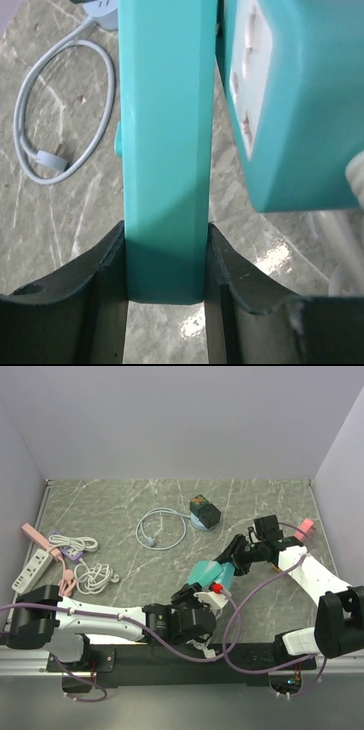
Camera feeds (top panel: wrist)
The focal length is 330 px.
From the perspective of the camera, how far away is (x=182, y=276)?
0.412 feet

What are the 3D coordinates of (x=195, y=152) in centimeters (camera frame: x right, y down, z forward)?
(0.4, -1.0, 11.4)

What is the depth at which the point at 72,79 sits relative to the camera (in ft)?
1.477

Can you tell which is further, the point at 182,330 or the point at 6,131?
the point at 6,131

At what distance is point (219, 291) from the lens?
0.267 feet

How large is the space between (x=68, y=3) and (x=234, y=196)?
0.405 m

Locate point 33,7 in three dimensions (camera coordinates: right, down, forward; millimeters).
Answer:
(-245, -287, 550)

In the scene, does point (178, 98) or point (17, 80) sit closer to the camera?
point (178, 98)

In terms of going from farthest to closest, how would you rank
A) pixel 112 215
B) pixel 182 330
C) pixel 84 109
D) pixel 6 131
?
1. pixel 6 131
2. pixel 84 109
3. pixel 112 215
4. pixel 182 330

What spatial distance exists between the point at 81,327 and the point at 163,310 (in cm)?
25.0

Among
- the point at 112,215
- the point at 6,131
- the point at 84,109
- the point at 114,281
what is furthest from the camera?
the point at 6,131

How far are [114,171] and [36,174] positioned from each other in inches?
5.60

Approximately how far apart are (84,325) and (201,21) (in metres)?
0.092

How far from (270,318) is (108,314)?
2.51 inches

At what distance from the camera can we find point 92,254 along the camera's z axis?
0.102m

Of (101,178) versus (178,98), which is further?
(101,178)

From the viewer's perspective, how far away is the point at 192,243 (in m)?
0.122

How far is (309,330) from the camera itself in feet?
0.115

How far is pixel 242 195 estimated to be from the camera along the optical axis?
287 millimetres

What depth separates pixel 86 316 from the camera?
0.074 meters

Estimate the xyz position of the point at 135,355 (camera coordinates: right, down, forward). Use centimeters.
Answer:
(-4.4, 16.5, 31.0)

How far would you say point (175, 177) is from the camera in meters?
0.116

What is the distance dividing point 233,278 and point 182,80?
0.064 metres
